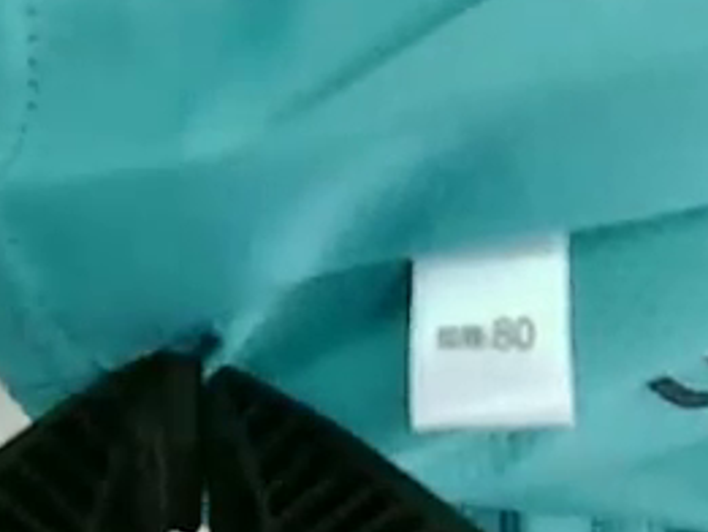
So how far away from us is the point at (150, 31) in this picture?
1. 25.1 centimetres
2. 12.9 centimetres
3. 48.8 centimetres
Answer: 2
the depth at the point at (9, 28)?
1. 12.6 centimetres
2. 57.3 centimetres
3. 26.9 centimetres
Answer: 1
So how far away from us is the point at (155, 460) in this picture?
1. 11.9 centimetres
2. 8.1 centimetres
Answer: 1
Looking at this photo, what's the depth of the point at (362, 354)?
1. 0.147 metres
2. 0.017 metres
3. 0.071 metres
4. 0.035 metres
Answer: 1
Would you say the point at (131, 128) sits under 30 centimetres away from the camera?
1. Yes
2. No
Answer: 1
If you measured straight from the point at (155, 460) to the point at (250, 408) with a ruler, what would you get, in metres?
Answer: 0.011 metres
